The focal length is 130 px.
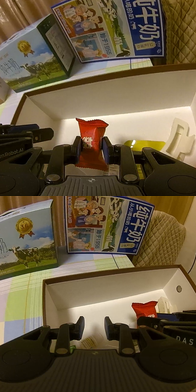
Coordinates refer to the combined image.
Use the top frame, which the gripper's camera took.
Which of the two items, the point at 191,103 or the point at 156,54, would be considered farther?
the point at 156,54

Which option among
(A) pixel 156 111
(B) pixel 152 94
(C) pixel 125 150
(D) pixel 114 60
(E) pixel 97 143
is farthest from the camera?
(D) pixel 114 60

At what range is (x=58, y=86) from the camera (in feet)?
0.737

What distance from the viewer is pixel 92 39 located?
36.0 centimetres

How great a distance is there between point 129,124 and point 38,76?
1.106ft

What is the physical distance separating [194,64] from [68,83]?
0.687 feet

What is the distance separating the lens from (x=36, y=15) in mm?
1022

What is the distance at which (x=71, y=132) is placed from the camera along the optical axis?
11.47 inches

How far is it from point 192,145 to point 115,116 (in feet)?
0.573

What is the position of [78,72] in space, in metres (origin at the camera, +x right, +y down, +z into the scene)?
(-0.062, -0.086, 0.428)

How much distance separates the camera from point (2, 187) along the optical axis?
36mm

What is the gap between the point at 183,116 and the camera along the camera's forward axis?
22.8cm

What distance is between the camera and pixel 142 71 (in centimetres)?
18.5

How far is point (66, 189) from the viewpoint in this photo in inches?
1.81

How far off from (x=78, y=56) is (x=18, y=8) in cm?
112.5

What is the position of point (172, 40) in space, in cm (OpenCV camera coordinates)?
(23.2, -18.5, 33.7)

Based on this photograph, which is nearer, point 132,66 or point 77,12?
point 77,12

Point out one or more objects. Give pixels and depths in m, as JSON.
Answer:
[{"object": "red snack packet", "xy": [92, 143], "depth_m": 0.129}, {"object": "yellow packet", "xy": [144, 144], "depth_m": 0.199}, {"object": "white foam insert", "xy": [179, 139], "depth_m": 0.187}]
